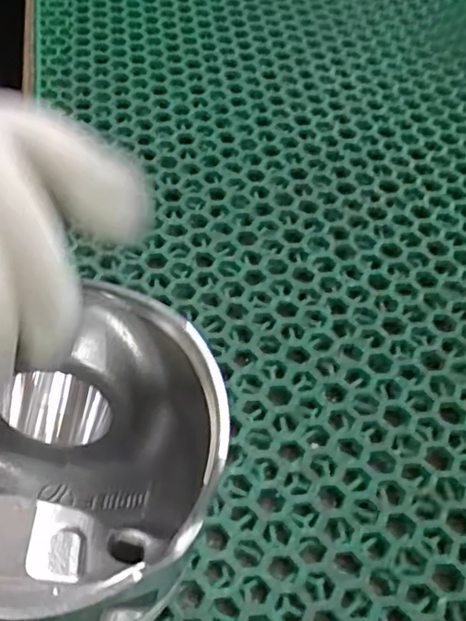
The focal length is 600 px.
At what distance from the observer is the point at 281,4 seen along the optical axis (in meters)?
0.406

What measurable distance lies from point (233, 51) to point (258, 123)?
0.066 m

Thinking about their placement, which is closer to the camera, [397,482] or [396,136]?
[397,482]

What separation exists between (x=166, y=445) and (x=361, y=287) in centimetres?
13.2

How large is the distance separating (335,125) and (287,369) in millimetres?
160

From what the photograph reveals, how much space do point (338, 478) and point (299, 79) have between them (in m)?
0.238

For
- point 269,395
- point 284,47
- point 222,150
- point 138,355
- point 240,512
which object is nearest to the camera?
point 138,355

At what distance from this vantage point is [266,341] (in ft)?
0.812

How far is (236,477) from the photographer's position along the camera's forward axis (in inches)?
8.21

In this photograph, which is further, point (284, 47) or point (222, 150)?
point (284, 47)

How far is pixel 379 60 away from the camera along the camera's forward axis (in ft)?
1.265

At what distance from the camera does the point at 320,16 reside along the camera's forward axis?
1.321 ft

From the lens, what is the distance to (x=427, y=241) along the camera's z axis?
0.959 ft

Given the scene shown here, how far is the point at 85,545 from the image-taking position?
122 millimetres

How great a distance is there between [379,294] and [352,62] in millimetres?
173

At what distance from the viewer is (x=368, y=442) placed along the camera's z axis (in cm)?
22.4

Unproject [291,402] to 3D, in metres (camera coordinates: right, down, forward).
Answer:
(0.021, 0.036, 0.229)

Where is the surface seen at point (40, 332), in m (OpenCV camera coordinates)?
(-0.044, 0.005, 0.131)

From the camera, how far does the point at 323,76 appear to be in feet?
1.199

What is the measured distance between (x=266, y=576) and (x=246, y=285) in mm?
123

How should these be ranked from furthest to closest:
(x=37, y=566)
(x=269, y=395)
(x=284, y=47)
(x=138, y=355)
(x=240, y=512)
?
(x=284, y=47) → (x=269, y=395) → (x=240, y=512) → (x=138, y=355) → (x=37, y=566)

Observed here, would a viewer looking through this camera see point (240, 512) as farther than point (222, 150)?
No

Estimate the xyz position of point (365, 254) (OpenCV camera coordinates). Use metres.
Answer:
(0.056, -0.023, 0.282)
